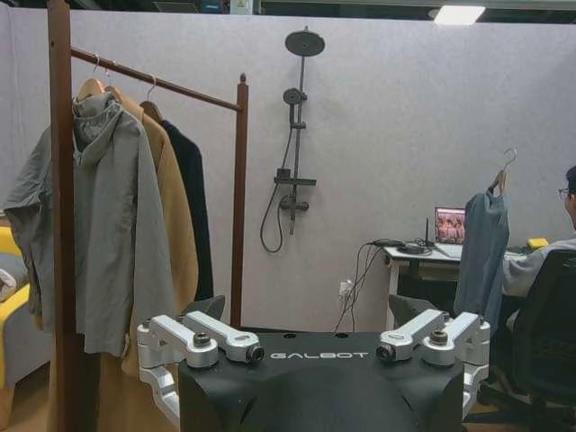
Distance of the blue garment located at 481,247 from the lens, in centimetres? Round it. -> It's about 137 cm away.
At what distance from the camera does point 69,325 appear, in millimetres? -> Maybe 925 mm.
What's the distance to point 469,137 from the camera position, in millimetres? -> Maybe 2328 mm.
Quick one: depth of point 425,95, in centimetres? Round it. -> The camera is 232 cm from point 425,95.
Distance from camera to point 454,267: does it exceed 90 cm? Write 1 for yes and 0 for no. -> 1
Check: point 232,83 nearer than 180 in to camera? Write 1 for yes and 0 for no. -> 1
